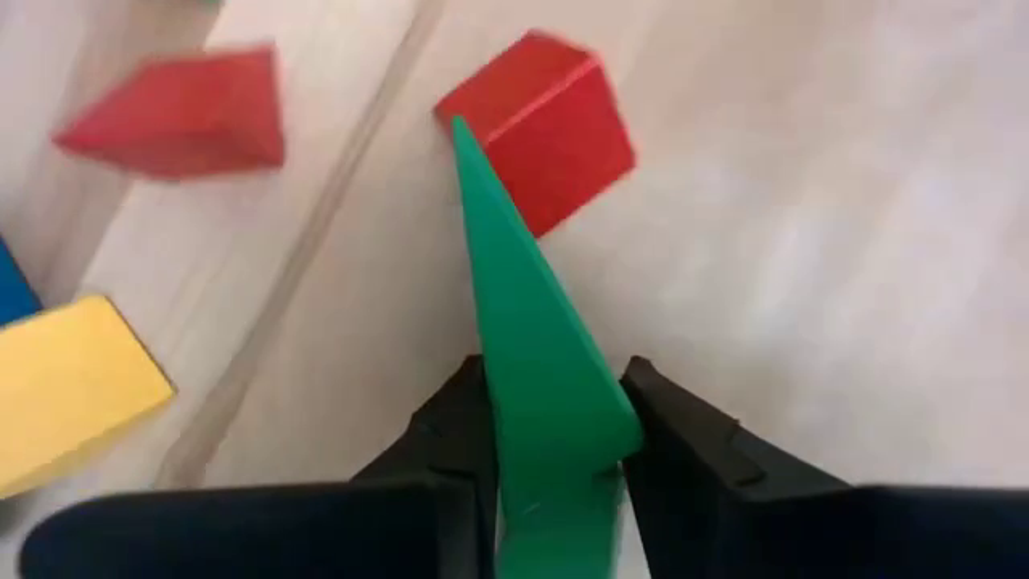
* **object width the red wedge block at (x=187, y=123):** 2.8 cm
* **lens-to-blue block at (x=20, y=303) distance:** 11.9 cm
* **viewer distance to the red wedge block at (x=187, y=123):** 10.5 cm
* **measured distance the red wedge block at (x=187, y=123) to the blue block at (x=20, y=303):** 6.2 cm
